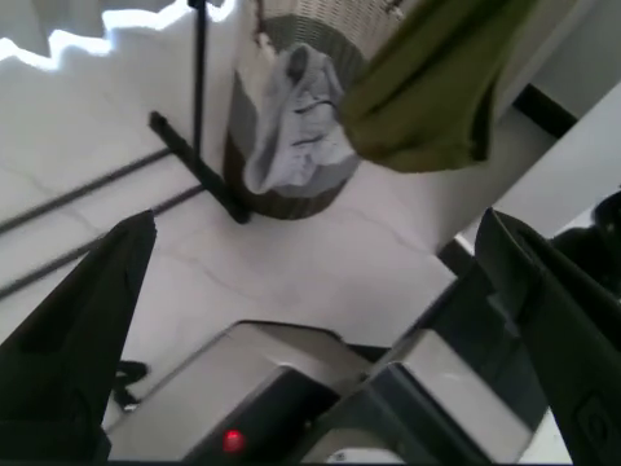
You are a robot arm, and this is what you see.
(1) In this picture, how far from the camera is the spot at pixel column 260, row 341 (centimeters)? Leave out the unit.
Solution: 61.3
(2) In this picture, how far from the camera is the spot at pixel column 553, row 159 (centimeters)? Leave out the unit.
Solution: 78.1
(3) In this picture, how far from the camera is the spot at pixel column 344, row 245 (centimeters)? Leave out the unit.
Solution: 106.1
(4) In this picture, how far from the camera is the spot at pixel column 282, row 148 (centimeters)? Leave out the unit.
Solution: 63.8
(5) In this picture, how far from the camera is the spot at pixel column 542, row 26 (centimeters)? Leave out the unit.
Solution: 121.6
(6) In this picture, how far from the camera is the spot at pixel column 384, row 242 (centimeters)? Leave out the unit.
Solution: 109.5
